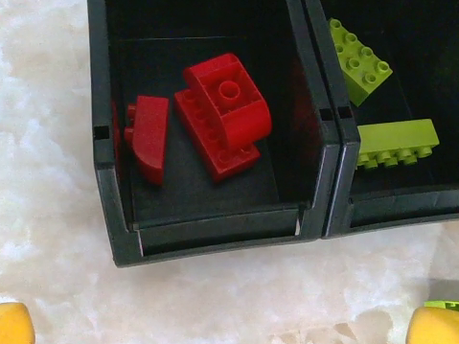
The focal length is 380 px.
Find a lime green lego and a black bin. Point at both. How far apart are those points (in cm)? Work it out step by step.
Lime green lego: pixel (392, 143), depth: about 24.7 cm
Black bin: pixel (167, 13), depth: about 26.2 cm
Gap across the image: about 17.6 cm
Depth gap = 26.2 - 24.7 = 1.5 cm
Straight-line distance = sqrt(gap across the image^2 + depth gap^2) = sqrt(17.6^2 + 1.5^2) = 17.7 cm
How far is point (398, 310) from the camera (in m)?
0.247
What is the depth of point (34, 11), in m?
0.281
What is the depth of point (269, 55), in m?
0.249
